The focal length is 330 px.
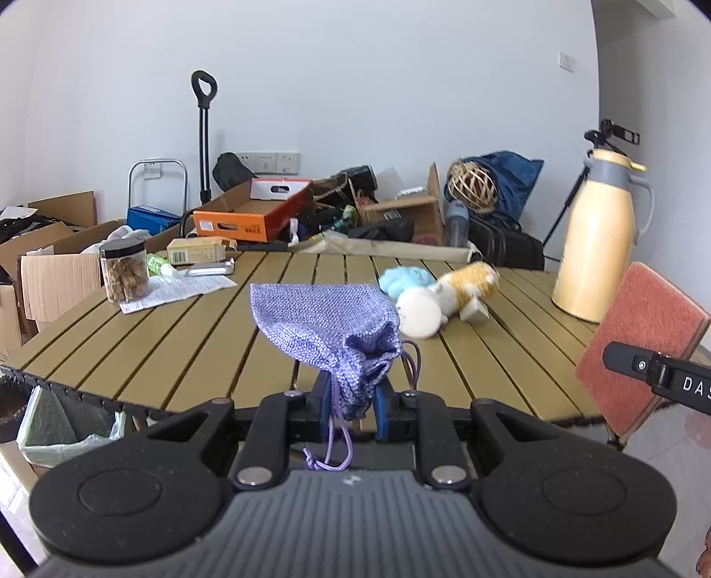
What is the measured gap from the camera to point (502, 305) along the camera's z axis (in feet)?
1.831

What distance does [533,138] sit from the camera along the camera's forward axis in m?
1.171

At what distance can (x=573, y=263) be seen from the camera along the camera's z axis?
1.693 ft

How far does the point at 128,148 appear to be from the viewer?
110.2 centimetres

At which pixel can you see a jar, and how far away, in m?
(125, 273), 0.447 m

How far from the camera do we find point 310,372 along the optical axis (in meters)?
0.343

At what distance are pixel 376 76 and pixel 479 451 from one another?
134.8cm

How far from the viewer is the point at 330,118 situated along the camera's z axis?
1.149 m

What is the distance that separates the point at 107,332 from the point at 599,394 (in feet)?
1.808

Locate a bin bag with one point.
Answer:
(67, 427)

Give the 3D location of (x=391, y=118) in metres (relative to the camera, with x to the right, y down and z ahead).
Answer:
(0.149, -0.692, 1.153)

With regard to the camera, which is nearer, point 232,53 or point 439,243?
point 439,243

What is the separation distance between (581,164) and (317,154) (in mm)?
1213

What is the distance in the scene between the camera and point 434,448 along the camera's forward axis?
69 mm

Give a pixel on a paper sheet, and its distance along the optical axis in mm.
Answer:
(182,291), 514 mm

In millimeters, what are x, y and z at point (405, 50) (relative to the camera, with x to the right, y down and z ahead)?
(206, -976, 1037)

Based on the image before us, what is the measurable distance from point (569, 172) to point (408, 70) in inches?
33.54

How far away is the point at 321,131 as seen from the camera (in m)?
1.169

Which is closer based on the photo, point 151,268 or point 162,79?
point 151,268

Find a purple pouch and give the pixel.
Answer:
[325, 324]

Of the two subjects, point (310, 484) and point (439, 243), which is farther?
point (439, 243)
